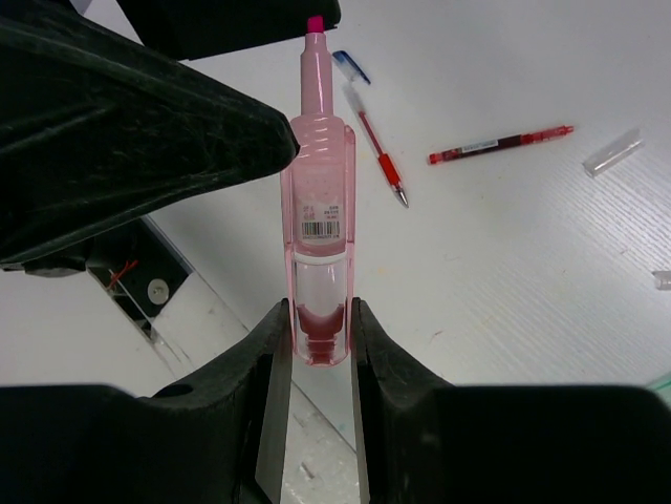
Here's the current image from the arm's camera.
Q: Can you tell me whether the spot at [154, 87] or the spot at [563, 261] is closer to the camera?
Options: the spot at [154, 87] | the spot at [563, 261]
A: the spot at [154, 87]
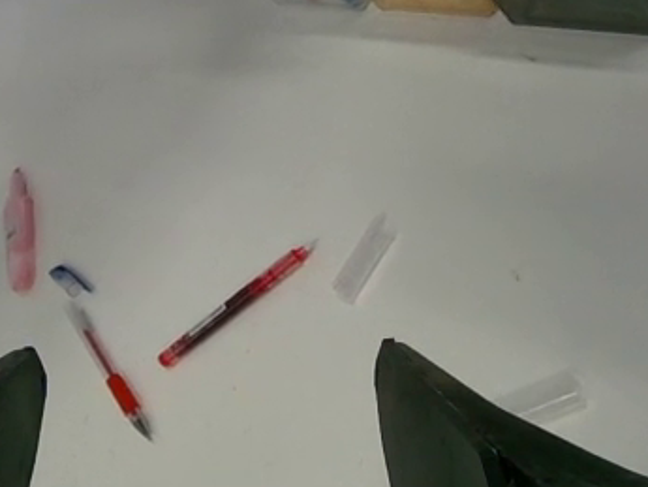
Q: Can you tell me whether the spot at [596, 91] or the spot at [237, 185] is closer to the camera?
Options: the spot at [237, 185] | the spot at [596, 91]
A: the spot at [596, 91]
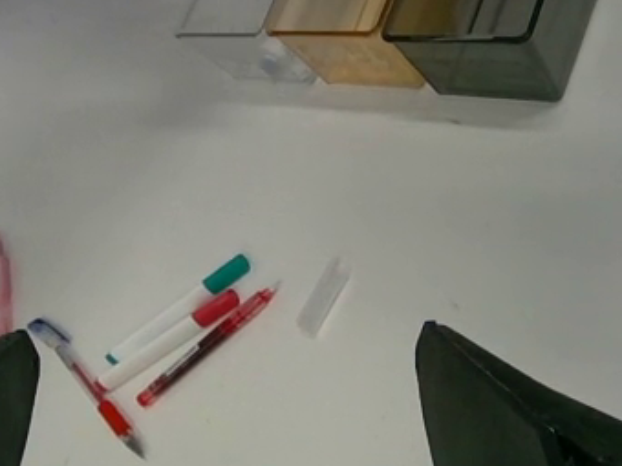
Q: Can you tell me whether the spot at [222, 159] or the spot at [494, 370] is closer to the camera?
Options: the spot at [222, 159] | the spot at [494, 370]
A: the spot at [494, 370]
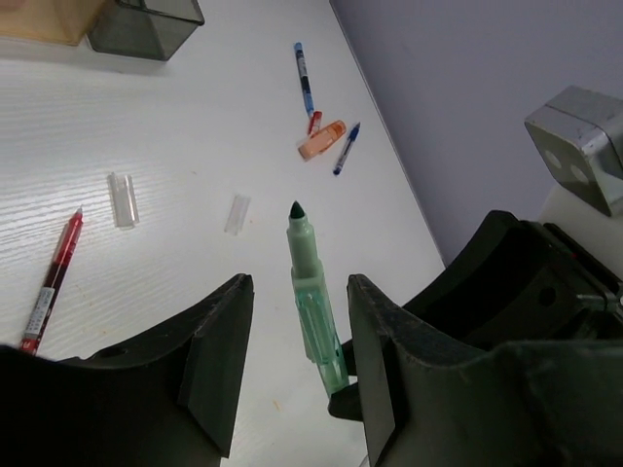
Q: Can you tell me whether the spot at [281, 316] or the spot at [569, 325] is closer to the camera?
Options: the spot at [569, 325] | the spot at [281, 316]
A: the spot at [569, 325]
